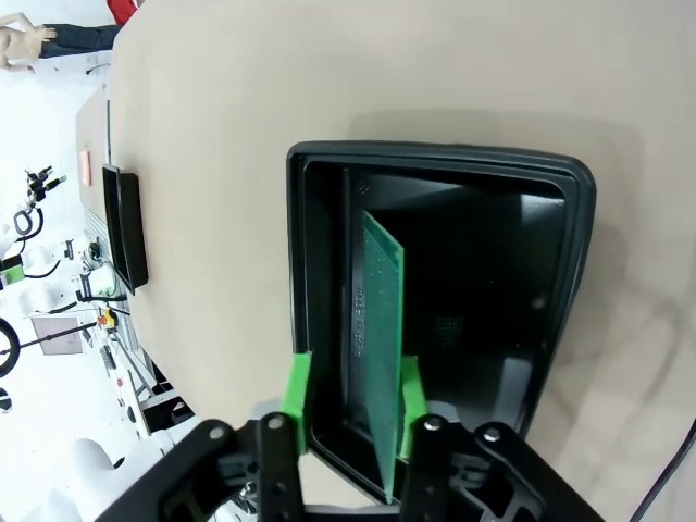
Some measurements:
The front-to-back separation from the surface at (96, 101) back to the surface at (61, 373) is 121.0 cm.
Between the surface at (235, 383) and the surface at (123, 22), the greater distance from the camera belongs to the surface at (123, 22).
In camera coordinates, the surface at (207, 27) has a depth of 27.4 cm.
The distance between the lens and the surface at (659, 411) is 11.2 cm.
